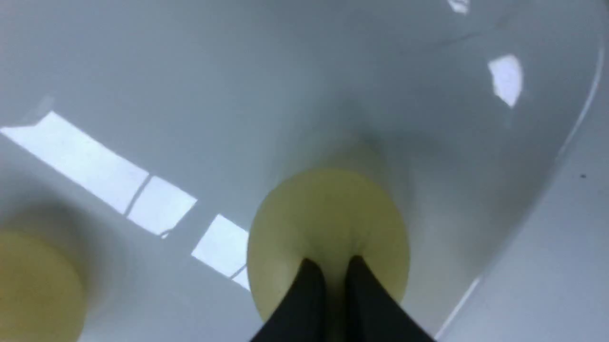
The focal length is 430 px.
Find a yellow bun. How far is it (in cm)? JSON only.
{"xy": [329, 217], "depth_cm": 12.3}
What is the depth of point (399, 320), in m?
0.082
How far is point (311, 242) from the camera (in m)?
0.119
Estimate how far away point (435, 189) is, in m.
0.148
